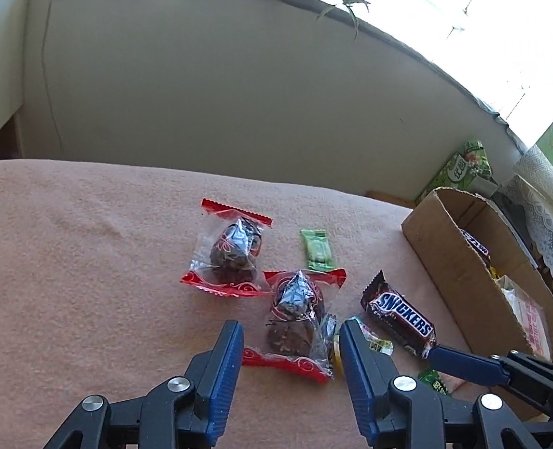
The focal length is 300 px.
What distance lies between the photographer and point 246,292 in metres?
0.16

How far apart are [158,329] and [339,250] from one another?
0.16 meters

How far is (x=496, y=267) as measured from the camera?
33.0 centimetres

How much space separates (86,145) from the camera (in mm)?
558

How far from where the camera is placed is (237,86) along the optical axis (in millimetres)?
561

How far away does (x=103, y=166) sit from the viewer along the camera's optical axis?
0.22m

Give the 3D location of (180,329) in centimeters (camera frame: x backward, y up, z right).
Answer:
(-15.8, -6.0, -5.6)

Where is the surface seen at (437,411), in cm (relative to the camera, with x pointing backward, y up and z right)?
(-5.7, -4.8, 4.1)

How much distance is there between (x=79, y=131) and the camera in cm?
52.8

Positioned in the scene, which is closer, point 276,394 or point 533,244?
point 276,394

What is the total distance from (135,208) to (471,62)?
196.2 cm

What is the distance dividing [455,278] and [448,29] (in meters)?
1.65

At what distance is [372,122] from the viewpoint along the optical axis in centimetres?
69.8

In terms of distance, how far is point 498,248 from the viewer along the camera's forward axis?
1.087 feet

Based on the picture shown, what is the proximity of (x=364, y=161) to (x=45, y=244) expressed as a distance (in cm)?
77.5

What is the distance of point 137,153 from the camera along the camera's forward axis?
2.018 feet

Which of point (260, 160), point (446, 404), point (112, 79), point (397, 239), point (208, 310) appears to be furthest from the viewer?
point (260, 160)

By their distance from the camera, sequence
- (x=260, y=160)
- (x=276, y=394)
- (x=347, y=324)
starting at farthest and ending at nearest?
(x=260, y=160)
(x=276, y=394)
(x=347, y=324)

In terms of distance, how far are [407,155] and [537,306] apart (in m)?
0.64

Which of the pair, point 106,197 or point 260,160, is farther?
point 260,160

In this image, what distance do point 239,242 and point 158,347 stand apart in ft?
0.25

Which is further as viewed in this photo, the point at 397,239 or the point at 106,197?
the point at 397,239

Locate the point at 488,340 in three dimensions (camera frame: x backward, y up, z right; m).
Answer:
(-0.203, -0.101, 0.192)
